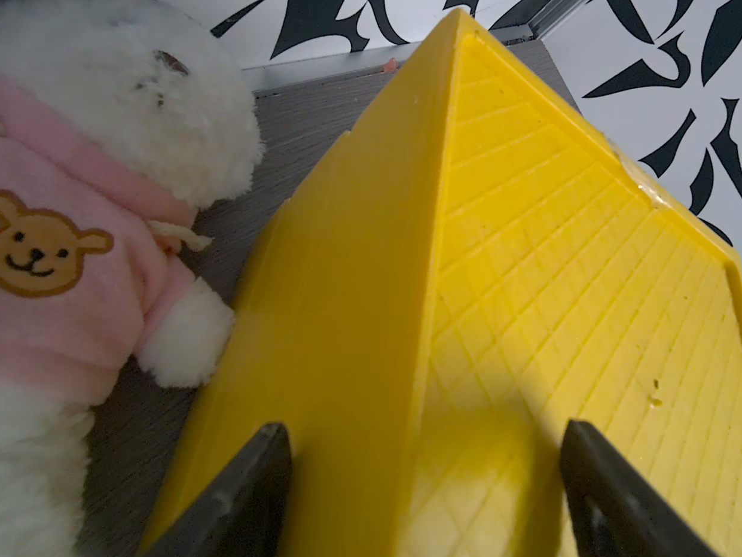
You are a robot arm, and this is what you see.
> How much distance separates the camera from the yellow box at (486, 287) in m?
Around 0.104 metres.
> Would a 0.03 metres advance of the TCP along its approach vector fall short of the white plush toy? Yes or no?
Yes.
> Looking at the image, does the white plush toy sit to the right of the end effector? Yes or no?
No.
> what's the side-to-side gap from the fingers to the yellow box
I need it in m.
0.018 metres to the right.
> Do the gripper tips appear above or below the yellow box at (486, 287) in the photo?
Below.
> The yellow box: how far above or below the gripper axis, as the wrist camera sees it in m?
0.026 metres up.
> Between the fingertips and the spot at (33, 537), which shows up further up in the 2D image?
The fingertips.
